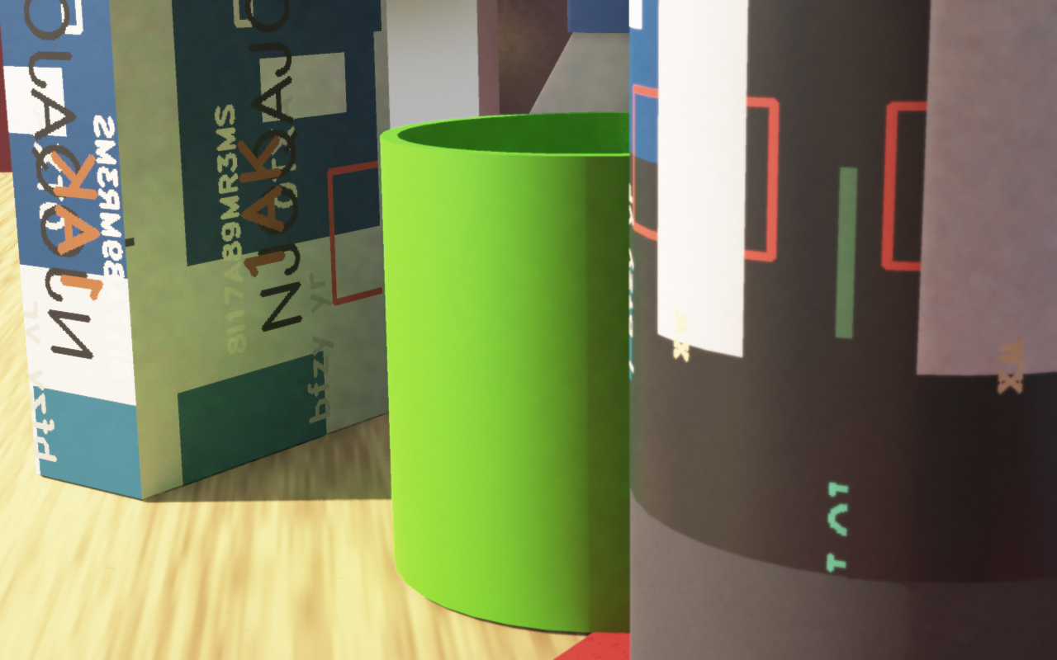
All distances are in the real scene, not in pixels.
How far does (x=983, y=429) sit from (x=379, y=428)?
9.47 inches

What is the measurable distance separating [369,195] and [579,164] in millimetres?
152

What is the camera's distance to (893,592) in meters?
0.198

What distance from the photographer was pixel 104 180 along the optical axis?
348 millimetres

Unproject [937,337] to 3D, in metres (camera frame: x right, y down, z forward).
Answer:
(0.047, 0.001, 0.191)

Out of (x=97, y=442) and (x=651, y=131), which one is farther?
(x=97, y=442)

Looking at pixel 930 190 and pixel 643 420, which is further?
pixel 643 420

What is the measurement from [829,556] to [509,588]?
98 millimetres

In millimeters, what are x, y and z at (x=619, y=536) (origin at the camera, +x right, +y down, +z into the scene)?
(15, 35, 281)

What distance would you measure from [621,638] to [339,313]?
15.1 centimetres

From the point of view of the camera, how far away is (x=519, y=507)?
0.930 feet

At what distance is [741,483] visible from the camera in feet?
0.671

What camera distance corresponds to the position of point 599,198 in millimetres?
269

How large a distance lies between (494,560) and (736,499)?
0.296 feet

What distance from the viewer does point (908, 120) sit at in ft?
0.610

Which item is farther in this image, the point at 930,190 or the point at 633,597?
the point at 633,597

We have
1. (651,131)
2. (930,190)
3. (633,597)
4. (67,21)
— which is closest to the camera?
(930,190)

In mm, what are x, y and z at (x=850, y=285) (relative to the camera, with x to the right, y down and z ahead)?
(37, -5, 192)

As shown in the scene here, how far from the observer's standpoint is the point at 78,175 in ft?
1.155

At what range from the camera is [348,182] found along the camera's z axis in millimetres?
405

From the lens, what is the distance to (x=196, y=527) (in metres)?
0.344

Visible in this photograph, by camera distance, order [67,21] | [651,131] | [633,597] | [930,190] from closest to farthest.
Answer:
[930,190] < [651,131] < [633,597] < [67,21]

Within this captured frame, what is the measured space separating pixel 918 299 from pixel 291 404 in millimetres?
231
